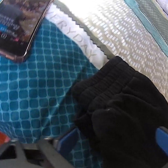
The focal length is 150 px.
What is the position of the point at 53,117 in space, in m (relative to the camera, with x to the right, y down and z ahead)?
(-0.037, 0.039, 0.179)

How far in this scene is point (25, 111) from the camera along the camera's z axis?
0.165 metres

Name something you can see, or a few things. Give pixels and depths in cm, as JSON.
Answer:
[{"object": "bed", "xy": [136, 38], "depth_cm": 40.0}, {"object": "phone", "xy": [14, 20], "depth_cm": 18.9}]

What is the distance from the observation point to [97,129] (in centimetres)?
16.4

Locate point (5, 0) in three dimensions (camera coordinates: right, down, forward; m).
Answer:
(-0.129, -0.126, 0.189)

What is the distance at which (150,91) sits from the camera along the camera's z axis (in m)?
0.256

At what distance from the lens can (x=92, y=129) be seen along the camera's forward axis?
18.7 centimetres

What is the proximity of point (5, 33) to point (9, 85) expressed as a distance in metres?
0.068

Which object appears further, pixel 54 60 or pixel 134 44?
pixel 134 44

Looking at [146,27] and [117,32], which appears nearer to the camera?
[117,32]

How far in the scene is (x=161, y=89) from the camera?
38.2cm

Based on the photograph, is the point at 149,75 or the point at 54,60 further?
the point at 149,75

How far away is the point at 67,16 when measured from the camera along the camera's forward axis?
26.5 centimetres

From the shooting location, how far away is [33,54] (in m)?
0.194

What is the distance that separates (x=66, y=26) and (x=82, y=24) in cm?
4.3

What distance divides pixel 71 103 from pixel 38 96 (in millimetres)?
45

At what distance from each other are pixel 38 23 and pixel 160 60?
1.294 ft

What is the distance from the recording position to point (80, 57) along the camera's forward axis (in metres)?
0.244
